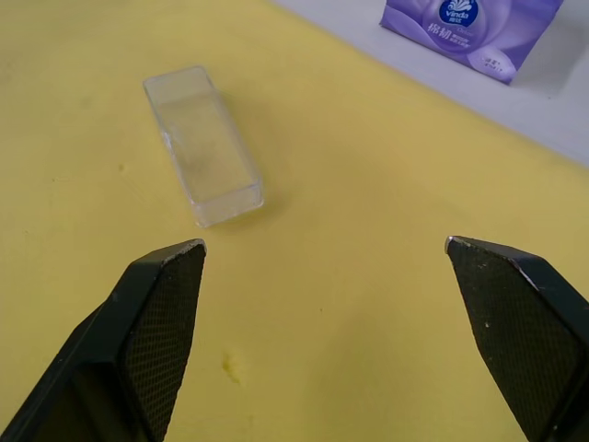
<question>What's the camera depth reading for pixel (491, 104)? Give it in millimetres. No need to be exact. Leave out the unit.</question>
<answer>247</answer>
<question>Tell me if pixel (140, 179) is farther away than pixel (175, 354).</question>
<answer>Yes.</answer>
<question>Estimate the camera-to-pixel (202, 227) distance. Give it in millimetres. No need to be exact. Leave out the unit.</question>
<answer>177</answer>
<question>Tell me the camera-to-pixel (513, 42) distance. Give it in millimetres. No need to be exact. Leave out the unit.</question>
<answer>256</answer>
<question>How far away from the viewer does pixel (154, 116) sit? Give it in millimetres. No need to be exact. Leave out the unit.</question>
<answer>212</answer>
